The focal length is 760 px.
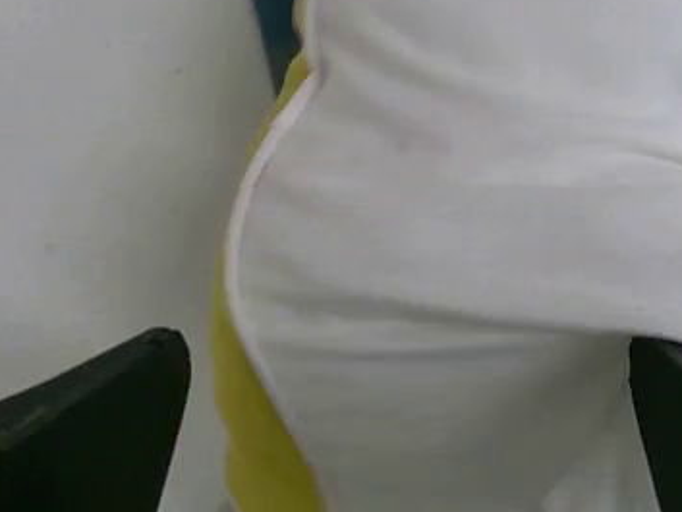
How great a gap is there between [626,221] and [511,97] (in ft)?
0.100

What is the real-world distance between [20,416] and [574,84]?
0.104 metres

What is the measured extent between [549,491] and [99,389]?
84mm

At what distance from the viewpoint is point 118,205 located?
240 millimetres

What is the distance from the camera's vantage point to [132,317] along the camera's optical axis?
0.787 feet

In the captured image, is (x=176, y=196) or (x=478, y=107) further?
(x=176, y=196)

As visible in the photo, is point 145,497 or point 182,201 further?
point 182,201

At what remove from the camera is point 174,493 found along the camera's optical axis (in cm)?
24.1

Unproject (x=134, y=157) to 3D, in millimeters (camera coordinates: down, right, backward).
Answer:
(-30, -63, -241)

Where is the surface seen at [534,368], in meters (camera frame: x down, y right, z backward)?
(0.020, 0.034, -0.129)

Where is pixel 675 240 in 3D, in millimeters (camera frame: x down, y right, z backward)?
(-3, 61, -130)

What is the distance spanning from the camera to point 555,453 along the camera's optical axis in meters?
0.139

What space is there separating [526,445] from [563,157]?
0.054 meters

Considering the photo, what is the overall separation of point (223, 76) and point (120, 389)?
145mm

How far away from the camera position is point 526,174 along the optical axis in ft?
0.430

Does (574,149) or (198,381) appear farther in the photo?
(198,381)

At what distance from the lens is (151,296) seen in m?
0.240

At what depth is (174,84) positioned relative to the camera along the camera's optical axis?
0.798 ft

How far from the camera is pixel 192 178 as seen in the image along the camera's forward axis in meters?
0.243

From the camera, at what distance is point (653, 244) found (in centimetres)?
12.9
